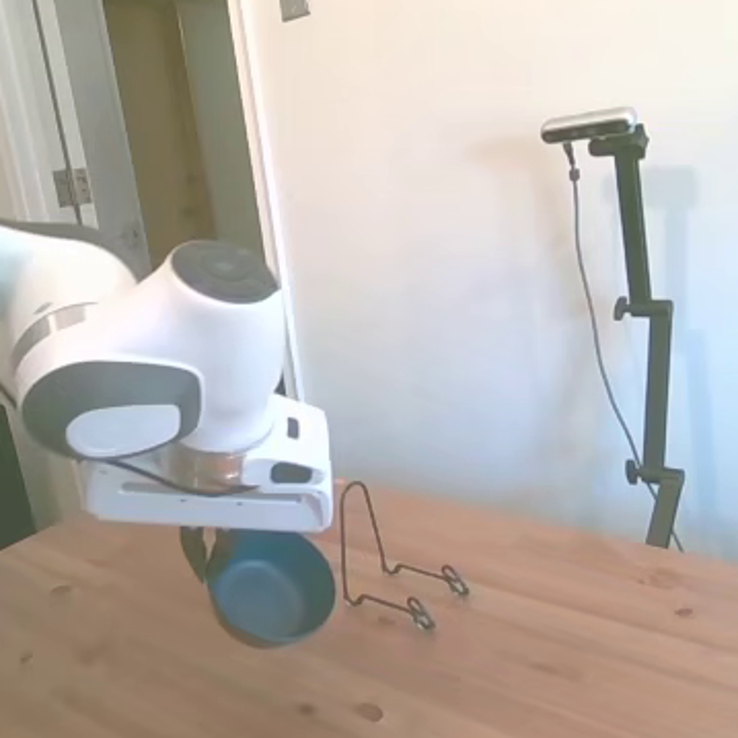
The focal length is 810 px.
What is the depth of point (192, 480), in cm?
59.6
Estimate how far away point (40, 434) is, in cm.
50.1
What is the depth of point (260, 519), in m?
0.665
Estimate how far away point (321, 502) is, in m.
0.648
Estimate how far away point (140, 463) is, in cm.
61.9
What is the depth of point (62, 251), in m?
0.559
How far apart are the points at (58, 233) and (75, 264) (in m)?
0.037
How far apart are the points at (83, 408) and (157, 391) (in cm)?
4.4
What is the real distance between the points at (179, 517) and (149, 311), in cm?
22.4
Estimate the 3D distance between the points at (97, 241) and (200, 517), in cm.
23.4
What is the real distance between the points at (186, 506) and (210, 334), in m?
0.202
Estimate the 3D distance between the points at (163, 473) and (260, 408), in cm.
10.9
